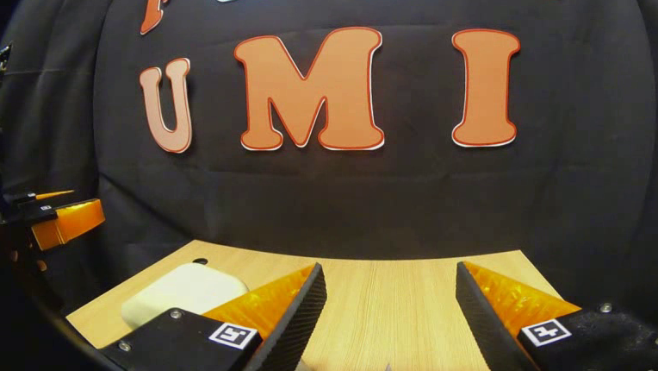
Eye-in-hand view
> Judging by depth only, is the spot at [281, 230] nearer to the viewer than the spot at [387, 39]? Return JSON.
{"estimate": false}
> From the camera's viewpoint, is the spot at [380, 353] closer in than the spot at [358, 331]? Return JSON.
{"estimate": true}
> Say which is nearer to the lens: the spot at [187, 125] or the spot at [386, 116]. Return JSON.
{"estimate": "spot at [386, 116]"}
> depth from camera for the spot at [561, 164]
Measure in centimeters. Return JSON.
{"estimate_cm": 50.4}
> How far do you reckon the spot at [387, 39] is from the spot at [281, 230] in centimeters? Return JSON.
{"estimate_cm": 61.3}
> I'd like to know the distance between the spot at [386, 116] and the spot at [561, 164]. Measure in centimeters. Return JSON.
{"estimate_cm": 46.4}
